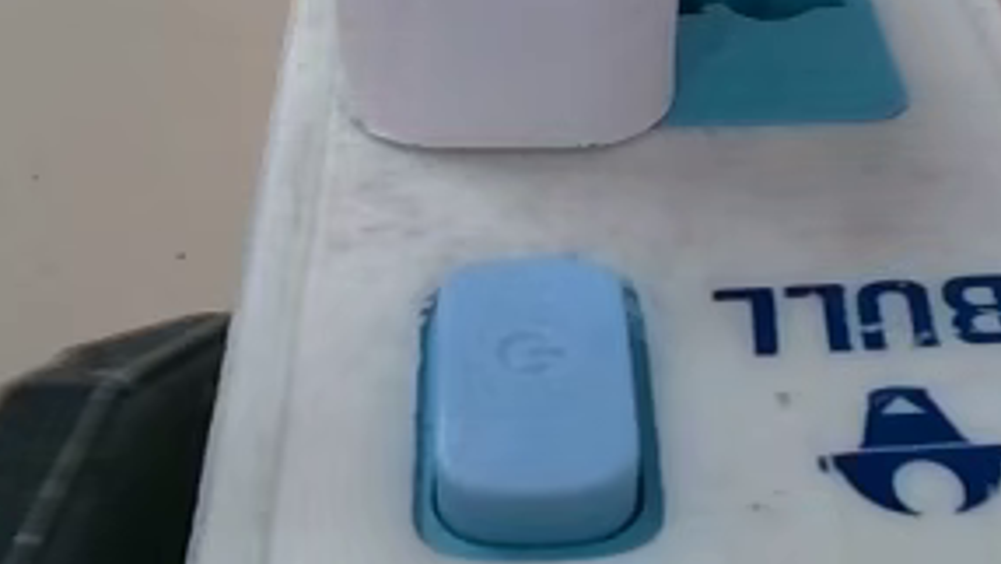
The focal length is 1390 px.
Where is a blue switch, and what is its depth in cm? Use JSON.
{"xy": [533, 439], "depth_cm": 7.1}
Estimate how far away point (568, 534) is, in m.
0.07
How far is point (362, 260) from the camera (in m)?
0.09
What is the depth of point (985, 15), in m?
0.10
